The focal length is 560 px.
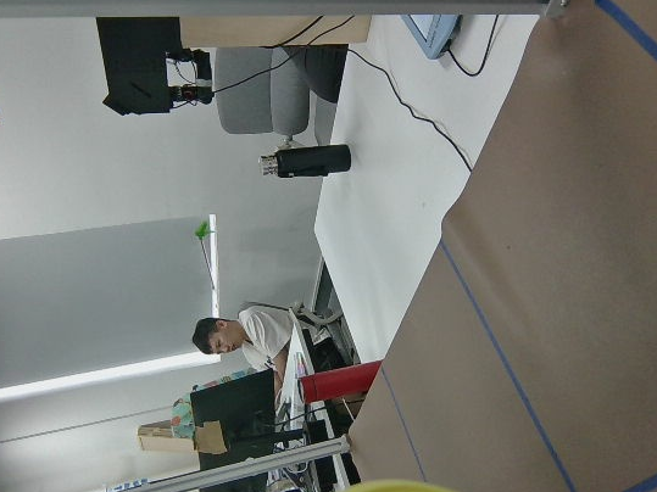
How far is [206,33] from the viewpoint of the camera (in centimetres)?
113.4

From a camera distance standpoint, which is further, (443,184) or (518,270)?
(443,184)

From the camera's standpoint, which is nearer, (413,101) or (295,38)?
(413,101)

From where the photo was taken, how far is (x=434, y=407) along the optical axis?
3.046 ft

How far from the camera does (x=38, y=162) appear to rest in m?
2.784

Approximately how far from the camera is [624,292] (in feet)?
1.677

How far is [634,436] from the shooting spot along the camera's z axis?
52.0 centimetres

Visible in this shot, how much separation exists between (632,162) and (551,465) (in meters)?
0.368

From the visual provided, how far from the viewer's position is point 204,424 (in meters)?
2.129

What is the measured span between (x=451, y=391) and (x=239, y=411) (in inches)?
58.43

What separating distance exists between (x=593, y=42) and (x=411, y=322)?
565mm

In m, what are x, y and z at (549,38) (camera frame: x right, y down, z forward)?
(0.218, -0.206, 0.559)

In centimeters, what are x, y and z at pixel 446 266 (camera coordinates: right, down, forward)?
(17.3, 3.0, 82.2)

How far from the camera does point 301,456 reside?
1364mm

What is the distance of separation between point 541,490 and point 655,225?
0.373 m

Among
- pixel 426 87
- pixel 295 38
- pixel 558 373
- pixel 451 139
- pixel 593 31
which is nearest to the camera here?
pixel 593 31

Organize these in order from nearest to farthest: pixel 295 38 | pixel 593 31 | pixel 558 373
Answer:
pixel 593 31
pixel 558 373
pixel 295 38

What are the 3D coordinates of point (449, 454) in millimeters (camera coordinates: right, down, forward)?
(195, 338, 898)

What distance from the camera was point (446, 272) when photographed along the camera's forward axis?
82.4cm

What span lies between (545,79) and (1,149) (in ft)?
8.994

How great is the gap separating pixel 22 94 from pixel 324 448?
210.0cm

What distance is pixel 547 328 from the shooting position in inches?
24.48
